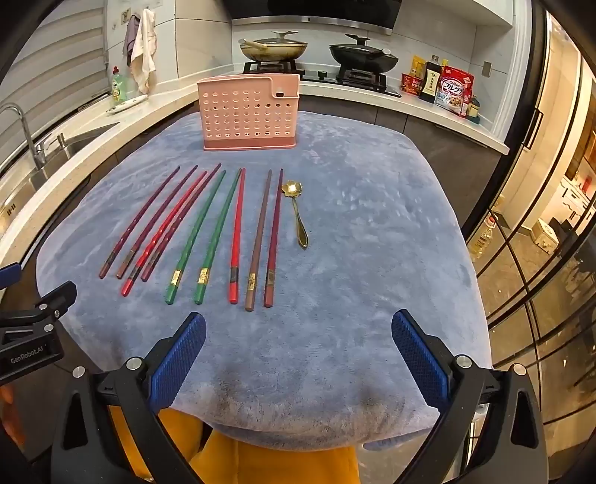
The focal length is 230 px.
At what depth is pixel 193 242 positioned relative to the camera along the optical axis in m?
0.255

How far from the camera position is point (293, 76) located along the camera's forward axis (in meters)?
0.351

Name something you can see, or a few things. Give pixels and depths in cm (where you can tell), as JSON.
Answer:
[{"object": "blue-grey cloth", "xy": [372, 260], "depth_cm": 25.8}, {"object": "glass partition", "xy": [539, 260]}, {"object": "gold spoon", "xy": [295, 212], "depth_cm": 30.1}, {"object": "pink perforated utensil holder", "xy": [248, 111], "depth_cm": 35.3}]

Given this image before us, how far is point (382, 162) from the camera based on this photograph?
0.417 metres

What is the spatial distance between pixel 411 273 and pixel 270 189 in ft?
0.737

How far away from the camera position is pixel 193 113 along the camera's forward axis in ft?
1.934

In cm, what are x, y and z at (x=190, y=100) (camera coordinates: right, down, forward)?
(-39.5, -54.5, 64.2)

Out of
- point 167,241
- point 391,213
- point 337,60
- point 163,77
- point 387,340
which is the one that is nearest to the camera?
point 387,340

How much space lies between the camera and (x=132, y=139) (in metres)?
0.449

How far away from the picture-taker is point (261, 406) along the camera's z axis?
15.5cm

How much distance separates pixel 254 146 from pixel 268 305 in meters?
0.326

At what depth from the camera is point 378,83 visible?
0.808m

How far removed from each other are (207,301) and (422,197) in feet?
1.200

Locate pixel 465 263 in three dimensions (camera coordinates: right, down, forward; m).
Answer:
(0.234, 0.018, 0.266)

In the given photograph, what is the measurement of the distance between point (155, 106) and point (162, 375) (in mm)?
807

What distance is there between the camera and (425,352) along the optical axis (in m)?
0.076

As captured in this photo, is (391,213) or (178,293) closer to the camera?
(178,293)

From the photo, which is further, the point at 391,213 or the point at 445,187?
the point at 445,187
